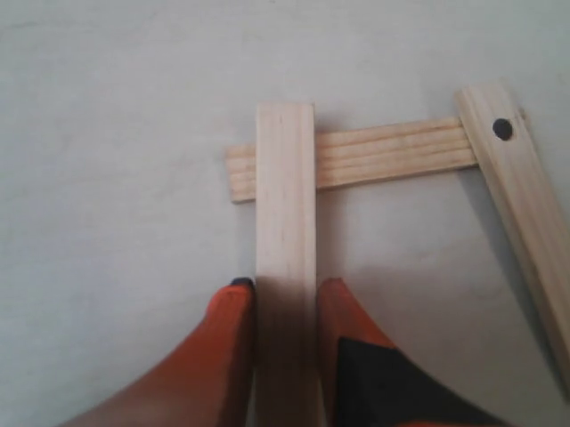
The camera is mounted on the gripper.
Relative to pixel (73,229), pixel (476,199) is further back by 1 inch.
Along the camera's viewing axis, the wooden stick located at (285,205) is 5 inches out.
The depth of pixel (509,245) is 6 inches.
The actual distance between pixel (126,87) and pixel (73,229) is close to 2 inches.
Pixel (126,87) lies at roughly 6 inches from the camera.
